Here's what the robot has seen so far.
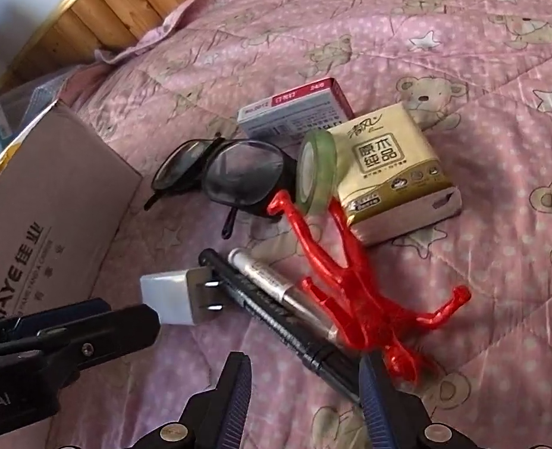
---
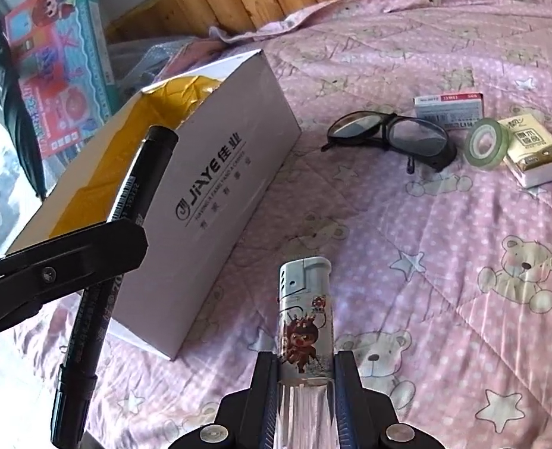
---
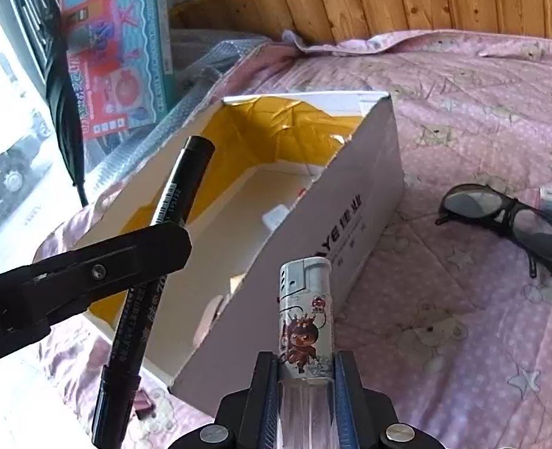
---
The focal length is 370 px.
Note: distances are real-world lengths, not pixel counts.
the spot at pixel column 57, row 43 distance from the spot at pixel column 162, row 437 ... 89.9 cm
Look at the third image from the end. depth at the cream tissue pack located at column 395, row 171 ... 16.5 cm
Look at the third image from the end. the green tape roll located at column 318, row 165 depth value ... 18.4 cm
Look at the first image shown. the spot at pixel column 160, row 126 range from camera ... 40.3 cm
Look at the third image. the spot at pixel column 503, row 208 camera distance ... 29.6 cm
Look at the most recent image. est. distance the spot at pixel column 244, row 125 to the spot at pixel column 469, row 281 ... 32.5 cm
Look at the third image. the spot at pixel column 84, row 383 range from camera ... 34.3 cm
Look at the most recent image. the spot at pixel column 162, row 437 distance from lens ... 27.1 cm
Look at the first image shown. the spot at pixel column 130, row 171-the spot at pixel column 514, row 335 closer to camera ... the spot at pixel column 514, row 335
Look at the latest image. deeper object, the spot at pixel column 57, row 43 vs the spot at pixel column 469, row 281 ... the spot at pixel column 57, row 43
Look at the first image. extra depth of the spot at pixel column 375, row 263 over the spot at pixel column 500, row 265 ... 3.3 cm
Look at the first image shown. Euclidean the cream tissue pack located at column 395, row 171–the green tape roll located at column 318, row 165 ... 4.0 cm
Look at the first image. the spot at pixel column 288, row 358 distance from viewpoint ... 16.6 cm
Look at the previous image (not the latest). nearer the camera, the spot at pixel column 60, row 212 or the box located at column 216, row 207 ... the box located at column 216, row 207
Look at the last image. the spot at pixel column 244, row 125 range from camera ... 46.2 cm
